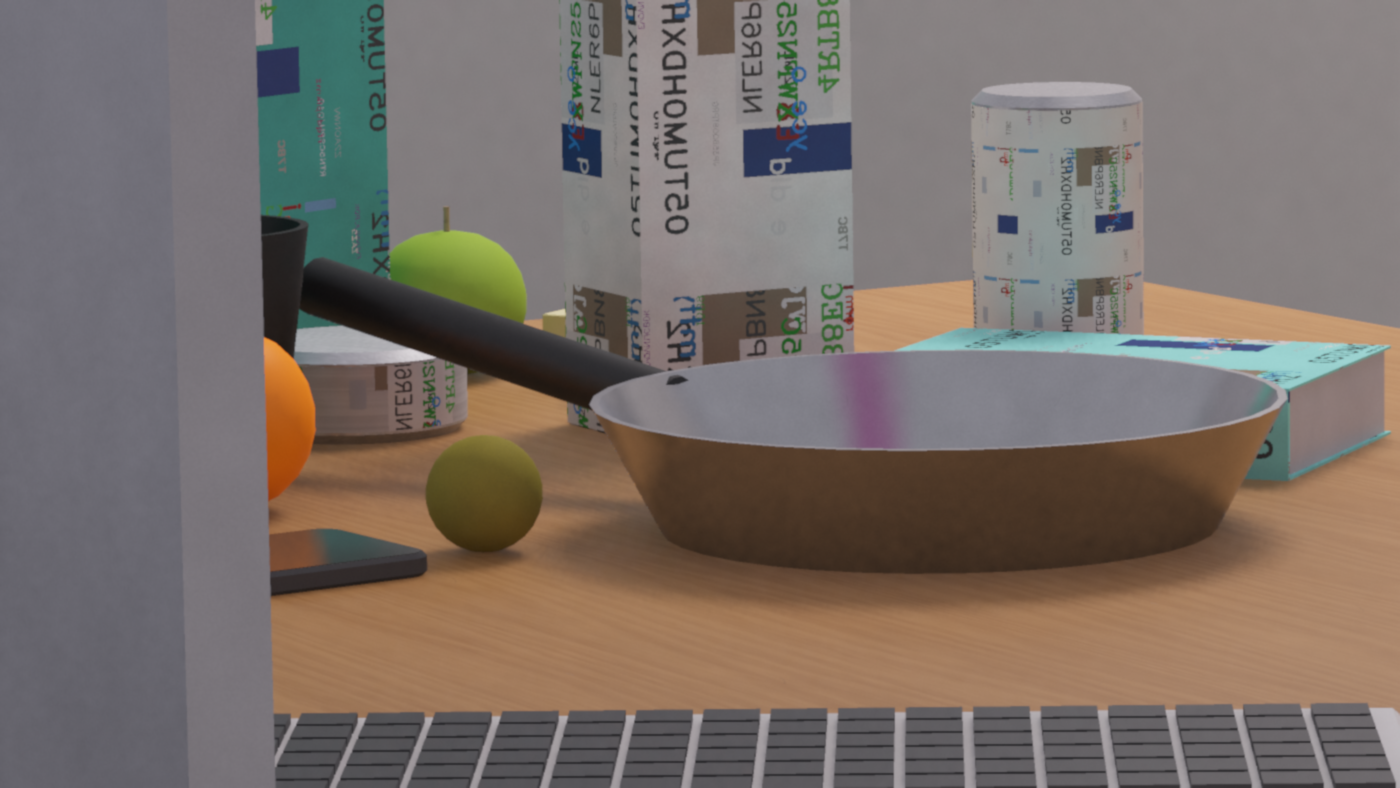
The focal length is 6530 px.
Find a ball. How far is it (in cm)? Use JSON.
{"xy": [484, 493], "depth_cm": 219.6}
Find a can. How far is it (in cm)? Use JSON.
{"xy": [1058, 208], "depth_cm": 250.2}
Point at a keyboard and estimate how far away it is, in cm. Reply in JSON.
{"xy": [849, 748], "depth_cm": 178.6}
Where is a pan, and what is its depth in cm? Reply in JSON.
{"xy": [875, 410], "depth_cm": 235.4}
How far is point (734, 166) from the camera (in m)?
2.455
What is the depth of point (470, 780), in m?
1.759
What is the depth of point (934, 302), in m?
2.846
